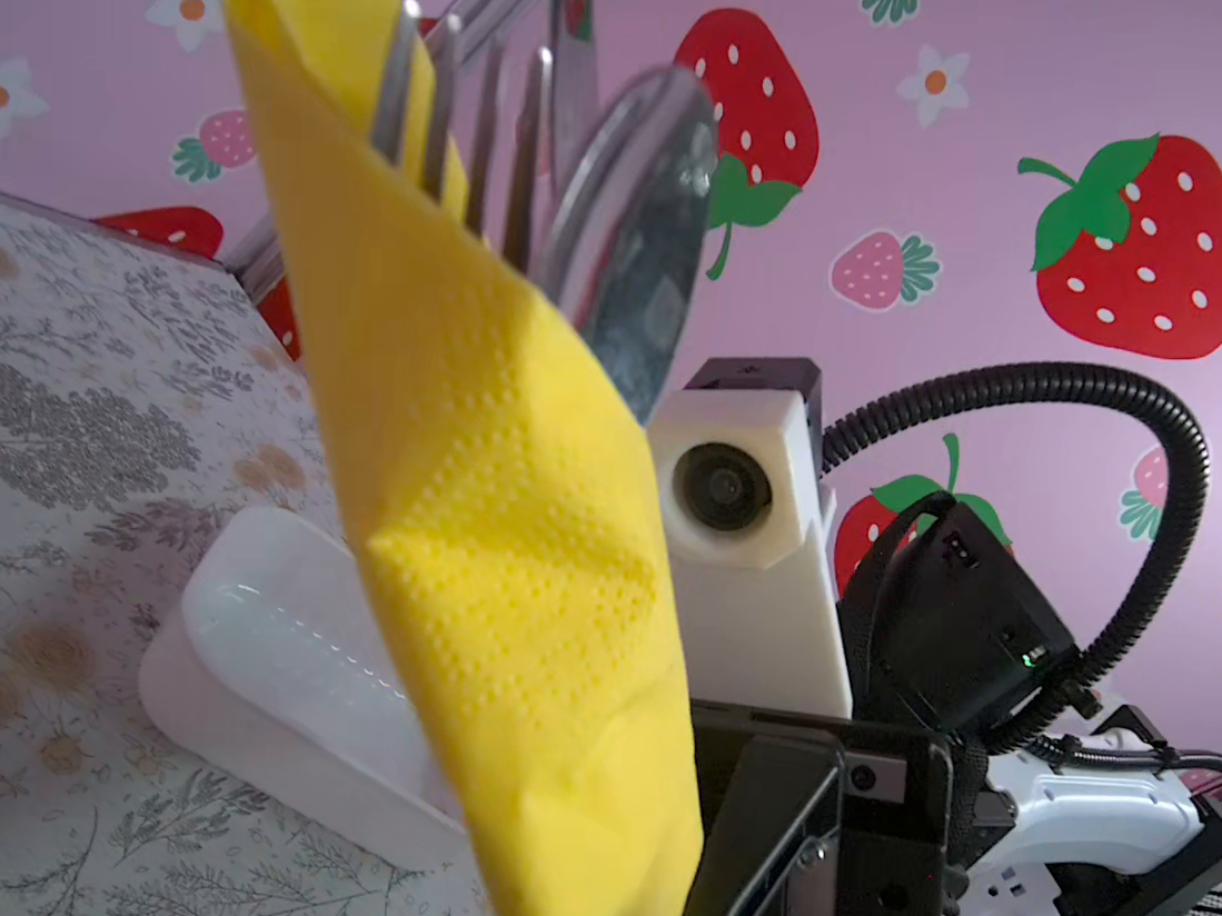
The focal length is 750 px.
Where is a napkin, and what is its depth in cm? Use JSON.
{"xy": [487, 442], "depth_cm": 6.8}
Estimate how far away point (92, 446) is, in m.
0.488
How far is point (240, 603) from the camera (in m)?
0.507
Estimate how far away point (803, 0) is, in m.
0.683
